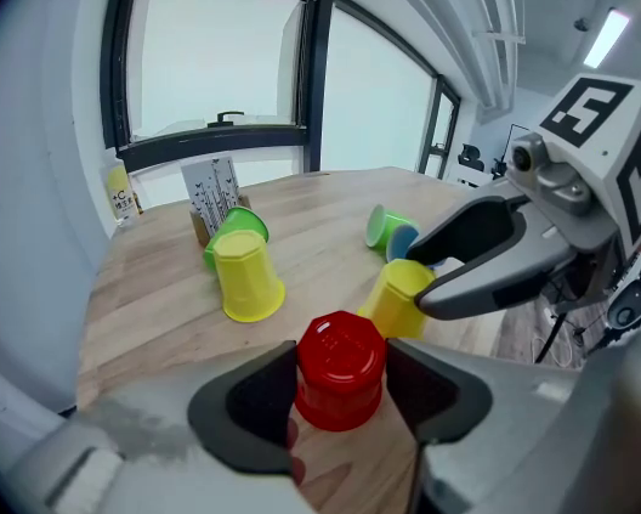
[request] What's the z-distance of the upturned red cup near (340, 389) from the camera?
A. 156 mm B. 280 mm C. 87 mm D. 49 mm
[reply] C
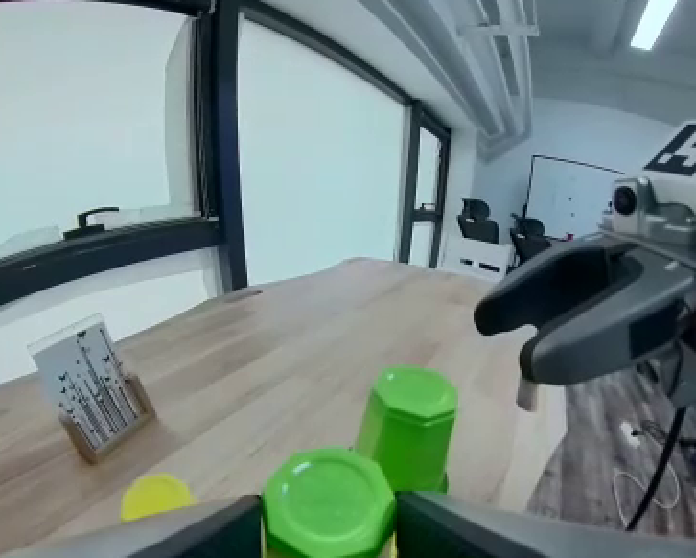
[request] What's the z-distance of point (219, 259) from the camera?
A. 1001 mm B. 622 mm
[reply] A
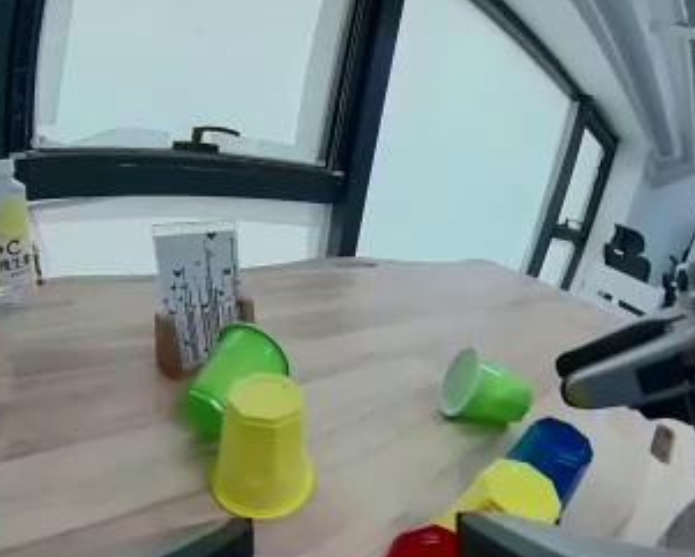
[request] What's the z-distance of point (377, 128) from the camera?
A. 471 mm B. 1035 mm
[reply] B
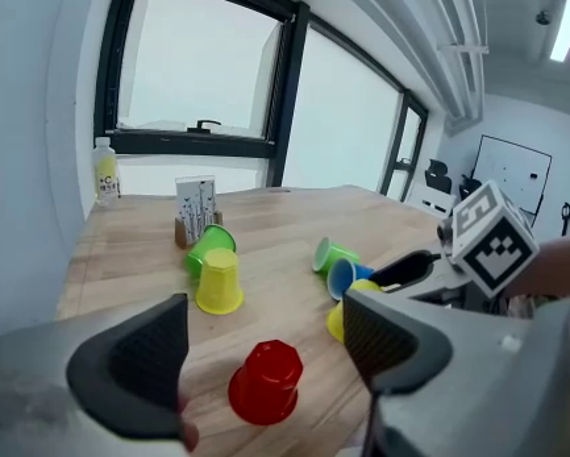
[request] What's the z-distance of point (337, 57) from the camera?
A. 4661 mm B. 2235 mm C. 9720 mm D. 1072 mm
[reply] D
